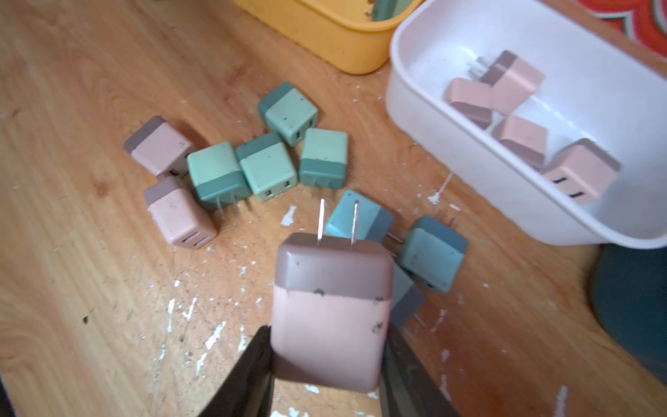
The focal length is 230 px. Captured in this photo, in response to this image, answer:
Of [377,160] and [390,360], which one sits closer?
[390,360]

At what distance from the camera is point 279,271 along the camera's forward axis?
7.9 cm

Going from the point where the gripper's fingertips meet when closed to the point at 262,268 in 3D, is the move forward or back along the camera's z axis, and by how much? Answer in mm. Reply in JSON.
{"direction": "forward", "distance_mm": 106}

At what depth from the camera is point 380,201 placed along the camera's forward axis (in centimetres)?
22.4

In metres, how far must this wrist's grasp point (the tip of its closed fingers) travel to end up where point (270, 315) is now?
0.11

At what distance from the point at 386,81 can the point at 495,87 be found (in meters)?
0.11

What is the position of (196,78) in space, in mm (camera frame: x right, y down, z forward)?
(-144, -129, 260)

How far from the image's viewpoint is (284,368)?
8.0cm

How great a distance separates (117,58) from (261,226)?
25.2 centimetres

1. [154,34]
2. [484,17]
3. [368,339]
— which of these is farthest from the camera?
[154,34]

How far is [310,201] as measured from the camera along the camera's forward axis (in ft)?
0.73

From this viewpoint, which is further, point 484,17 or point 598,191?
point 484,17

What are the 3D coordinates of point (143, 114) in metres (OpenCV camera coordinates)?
(-0.190, -0.086, 0.243)

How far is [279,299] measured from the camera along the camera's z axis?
0.258 feet

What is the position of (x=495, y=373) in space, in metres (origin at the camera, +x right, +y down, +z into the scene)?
(0.134, 0.125, 0.184)

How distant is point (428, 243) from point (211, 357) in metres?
0.19

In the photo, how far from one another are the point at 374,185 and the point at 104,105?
0.29 metres

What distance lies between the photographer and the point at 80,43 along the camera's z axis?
0.27m

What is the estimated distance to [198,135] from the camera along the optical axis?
0.24 metres

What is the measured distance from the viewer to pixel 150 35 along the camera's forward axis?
0.28 metres

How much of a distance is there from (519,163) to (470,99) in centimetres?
9.2

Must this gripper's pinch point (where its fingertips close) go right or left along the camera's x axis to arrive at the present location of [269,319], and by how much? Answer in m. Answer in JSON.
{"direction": "left", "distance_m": 0.047}

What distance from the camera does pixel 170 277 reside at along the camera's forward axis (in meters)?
0.20

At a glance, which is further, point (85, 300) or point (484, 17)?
point (484, 17)

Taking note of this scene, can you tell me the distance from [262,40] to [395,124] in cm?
18.5

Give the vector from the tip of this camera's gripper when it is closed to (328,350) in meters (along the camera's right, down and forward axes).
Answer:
(0.000, -0.005, -0.017)

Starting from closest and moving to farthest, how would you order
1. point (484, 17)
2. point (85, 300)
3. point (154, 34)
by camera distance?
1. point (85, 300)
2. point (484, 17)
3. point (154, 34)
